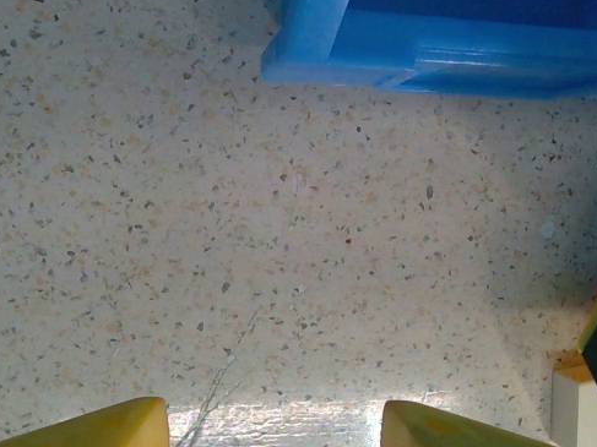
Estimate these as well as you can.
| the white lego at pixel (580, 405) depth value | 9 in |
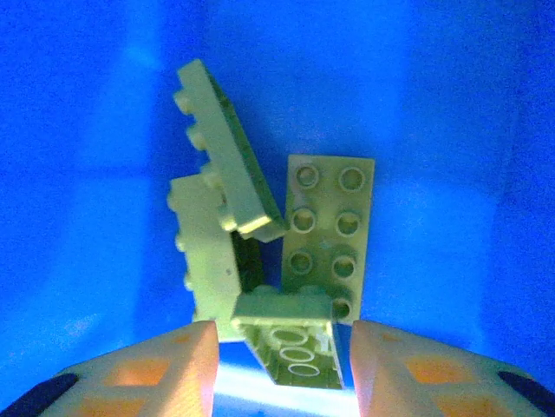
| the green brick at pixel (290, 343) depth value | 5 in |
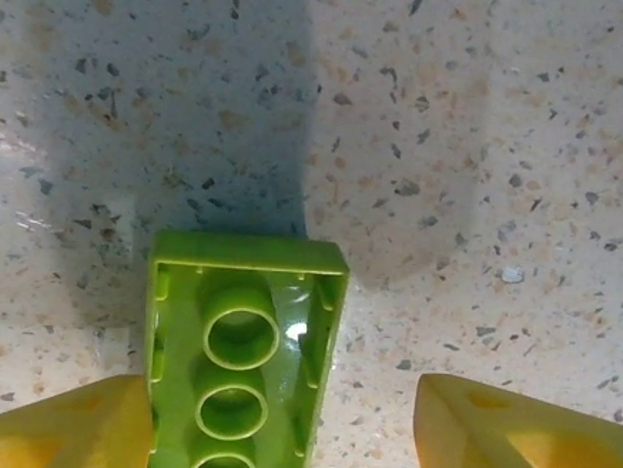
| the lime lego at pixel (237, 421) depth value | 4 in |
